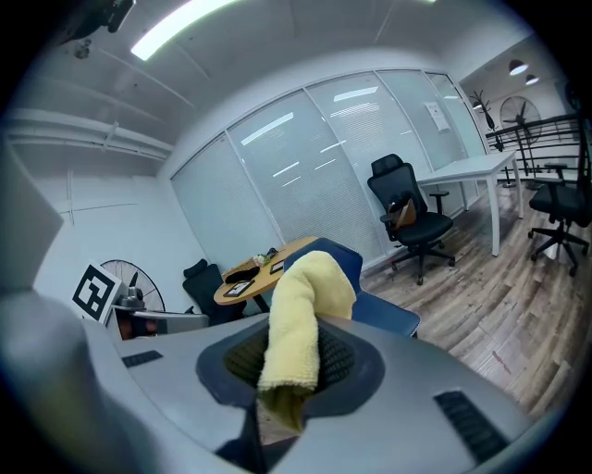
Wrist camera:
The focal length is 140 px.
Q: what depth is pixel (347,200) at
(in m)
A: Measured from the camera, pixel (347,200) is 1.46m away.
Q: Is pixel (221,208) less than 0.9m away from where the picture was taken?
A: no
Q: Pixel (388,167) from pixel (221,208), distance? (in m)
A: The segment joining pixel (388,167) and pixel (221,208) has a length of 1.94m.
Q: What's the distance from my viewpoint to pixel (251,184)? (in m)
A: The camera's distance to pixel (251,184) comes out to 1.48m.
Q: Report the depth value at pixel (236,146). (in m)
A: Seen from the camera, pixel (236,146) lies at a depth of 1.39m.
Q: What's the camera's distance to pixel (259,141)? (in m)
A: Relative to the camera, pixel (259,141) sits at a depth of 1.37m.
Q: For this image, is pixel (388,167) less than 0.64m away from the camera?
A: no
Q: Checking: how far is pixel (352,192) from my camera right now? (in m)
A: Pixel (352,192) lies at roughly 1.43m from the camera.
